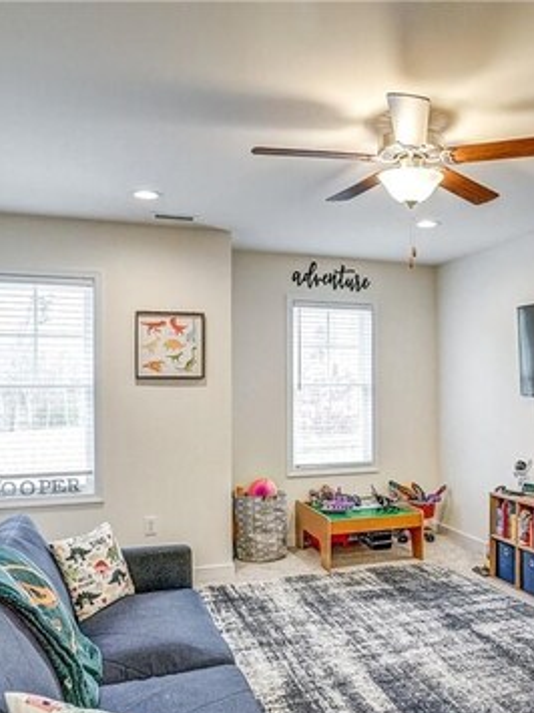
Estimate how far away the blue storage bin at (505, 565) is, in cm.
454.7
